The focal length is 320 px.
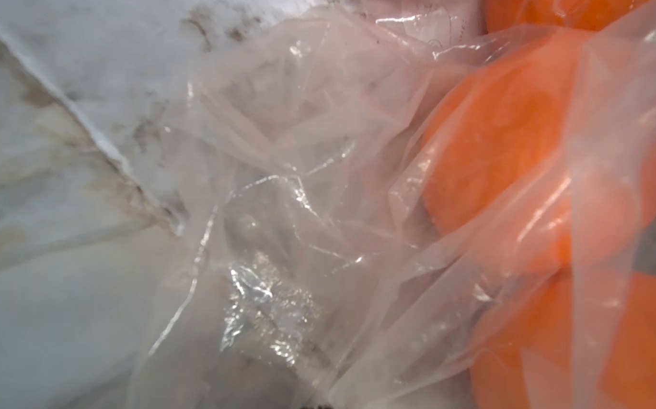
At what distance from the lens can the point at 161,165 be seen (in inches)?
3.73

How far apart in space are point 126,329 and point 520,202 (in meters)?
0.103

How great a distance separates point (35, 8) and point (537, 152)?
134 millimetres

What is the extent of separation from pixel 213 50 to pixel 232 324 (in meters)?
0.082

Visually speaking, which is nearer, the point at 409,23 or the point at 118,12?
the point at 118,12

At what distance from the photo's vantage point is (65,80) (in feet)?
0.296

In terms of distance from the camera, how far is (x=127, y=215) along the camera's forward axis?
0.088 meters

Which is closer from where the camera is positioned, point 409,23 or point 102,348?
point 102,348

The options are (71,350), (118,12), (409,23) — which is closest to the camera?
(71,350)

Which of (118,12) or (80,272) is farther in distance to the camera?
(118,12)

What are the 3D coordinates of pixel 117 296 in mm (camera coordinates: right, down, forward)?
(-56, 23, 82)

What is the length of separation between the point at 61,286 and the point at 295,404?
0.070 m

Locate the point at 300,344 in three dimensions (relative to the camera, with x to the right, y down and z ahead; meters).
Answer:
(-0.009, 0.041, 0.096)

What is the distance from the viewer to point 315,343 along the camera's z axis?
97 millimetres

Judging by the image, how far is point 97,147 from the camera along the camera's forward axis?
8.9 centimetres

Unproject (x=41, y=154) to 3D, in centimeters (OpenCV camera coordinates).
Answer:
(-7.5, -1.2, 8.3)

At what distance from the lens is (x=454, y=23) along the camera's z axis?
0.490 ft

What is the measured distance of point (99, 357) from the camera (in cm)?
7.7

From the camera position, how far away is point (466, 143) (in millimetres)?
90

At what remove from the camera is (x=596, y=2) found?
107 mm

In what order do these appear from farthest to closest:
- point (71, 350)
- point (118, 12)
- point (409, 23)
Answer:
1. point (409, 23)
2. point (118, 12)
3. point (71, 350)
